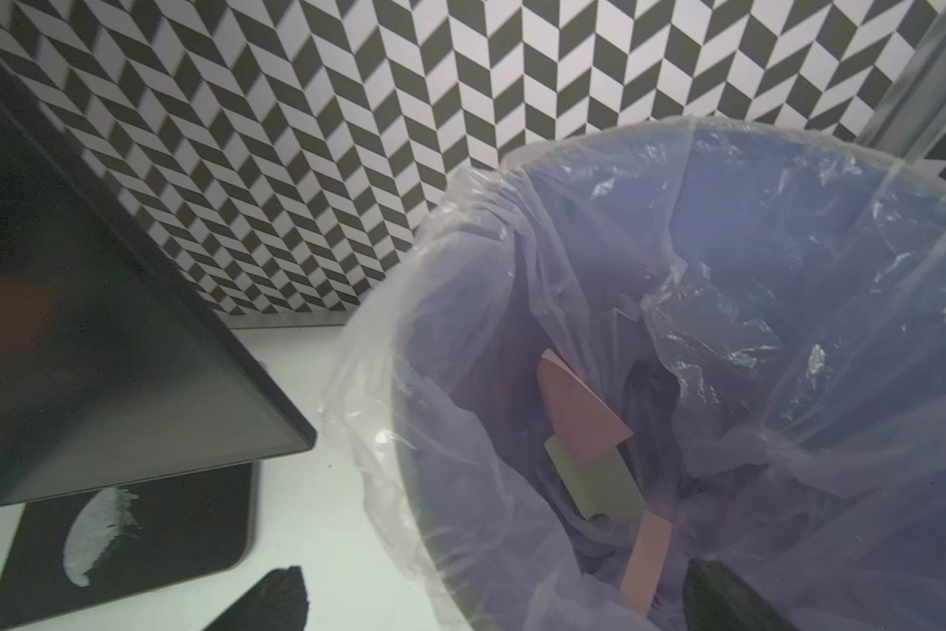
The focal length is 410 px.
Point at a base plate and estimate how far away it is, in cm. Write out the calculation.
Pixel: (127, 541)
Edge pixels: (1, 570), (255, 502)
Span in the image = sqrt((255 - 1)^2 + (570 - 502)^2) = 263 px
Actual span ≈ 26.8 cm
Depth = focal length * actual span / span in the image = 410 * 26.8 / 263 = 41.8 cm
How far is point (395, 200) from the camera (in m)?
0.404
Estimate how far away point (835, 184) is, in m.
0.184
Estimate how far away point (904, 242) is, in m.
0.169
